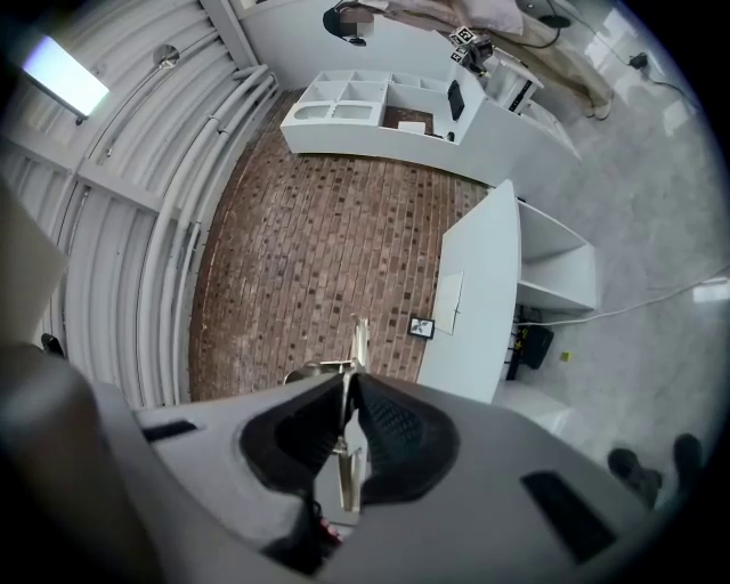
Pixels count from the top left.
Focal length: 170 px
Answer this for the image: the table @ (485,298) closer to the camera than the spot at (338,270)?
yep
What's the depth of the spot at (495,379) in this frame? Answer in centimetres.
37.9 cm
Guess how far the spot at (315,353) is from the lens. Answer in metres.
1.031 m
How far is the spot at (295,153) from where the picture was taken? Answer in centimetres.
113.3 cm
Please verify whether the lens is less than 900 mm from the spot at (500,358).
yep
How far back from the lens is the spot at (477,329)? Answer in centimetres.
53.5 cm
